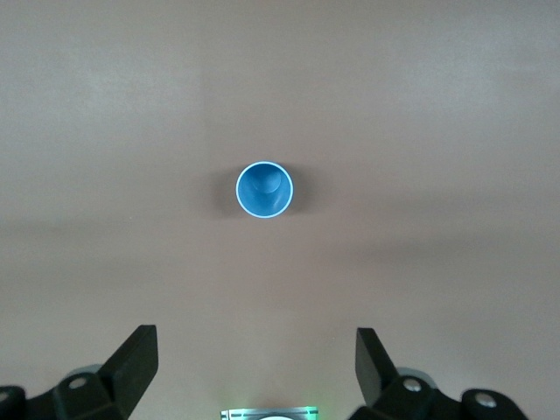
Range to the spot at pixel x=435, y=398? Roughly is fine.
4 inches
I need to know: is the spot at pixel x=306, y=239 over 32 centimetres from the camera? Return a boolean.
True
